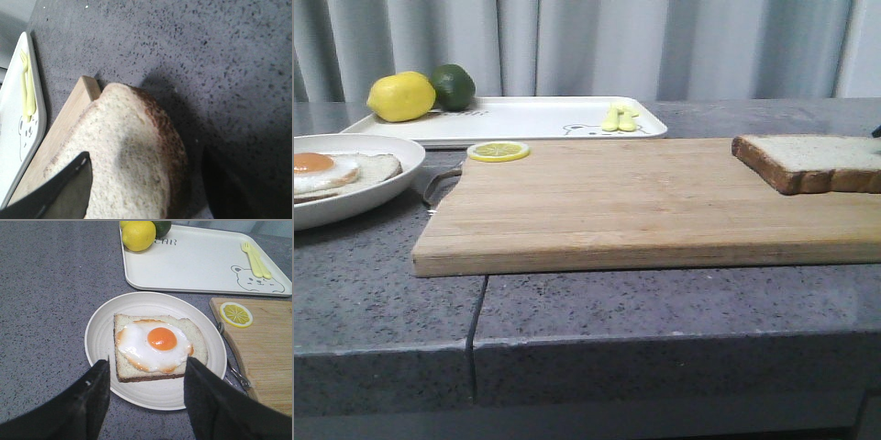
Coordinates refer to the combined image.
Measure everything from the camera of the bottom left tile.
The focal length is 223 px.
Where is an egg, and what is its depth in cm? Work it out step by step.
Location: (155, 343)
Endpoints: (131, 322), (176, 367)
Span in the image = sqrt((176 - 131)^2 + (367 - 322)^2) = 64 px
True span ≈ 9.0 cm
Distance from the camera = focal length * true span / span in the image = 223 * 9.0 / 64 = 31.4 cm
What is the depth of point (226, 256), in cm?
56.4
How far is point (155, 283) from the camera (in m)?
0.44
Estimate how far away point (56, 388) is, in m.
0.27
